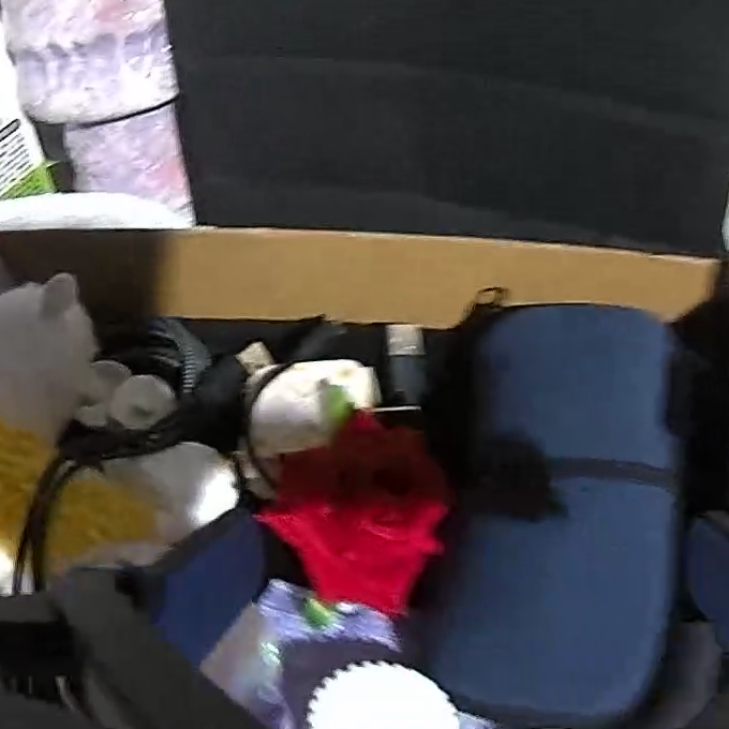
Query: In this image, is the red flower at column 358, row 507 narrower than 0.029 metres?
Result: No.
